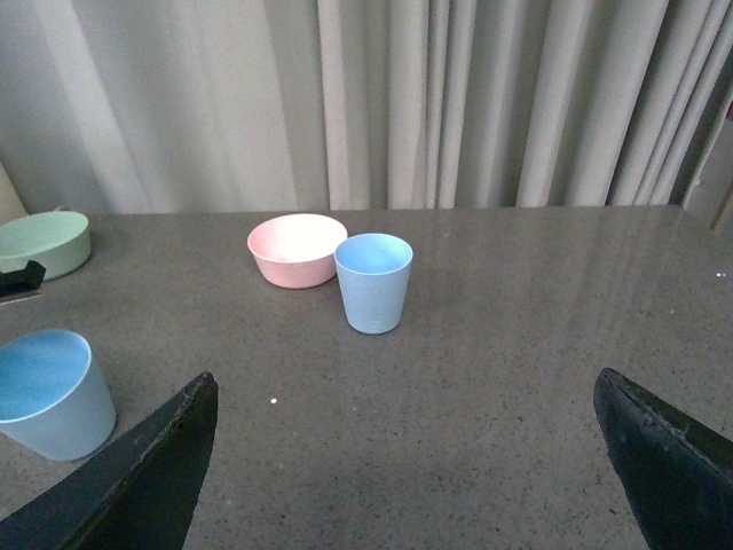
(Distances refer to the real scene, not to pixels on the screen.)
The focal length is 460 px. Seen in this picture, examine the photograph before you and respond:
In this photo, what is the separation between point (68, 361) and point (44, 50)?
1.526ft

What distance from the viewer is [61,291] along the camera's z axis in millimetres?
539

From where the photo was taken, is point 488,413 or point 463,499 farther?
point 488,413

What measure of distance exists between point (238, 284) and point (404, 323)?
0.207m

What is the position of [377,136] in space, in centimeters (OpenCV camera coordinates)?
(1.5, -21.1, 66.9)

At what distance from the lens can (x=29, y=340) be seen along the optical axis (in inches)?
13.78

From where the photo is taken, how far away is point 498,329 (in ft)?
1.551

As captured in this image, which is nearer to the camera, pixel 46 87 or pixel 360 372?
pixel 360 372

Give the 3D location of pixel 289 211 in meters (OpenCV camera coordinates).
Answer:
(-0.123, -0.110, 0.725)

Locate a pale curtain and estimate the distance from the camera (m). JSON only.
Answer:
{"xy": [458, 103], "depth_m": 0.612}

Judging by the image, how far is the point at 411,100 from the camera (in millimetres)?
608

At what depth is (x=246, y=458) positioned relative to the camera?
1.142 feet

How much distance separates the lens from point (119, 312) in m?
0.504

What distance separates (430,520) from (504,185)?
560mm

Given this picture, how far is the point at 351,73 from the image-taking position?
1.956ft

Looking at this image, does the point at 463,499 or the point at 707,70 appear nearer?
the point at 463,499

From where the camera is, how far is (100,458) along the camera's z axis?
0.071 meters

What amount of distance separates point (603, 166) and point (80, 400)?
0.707 metres
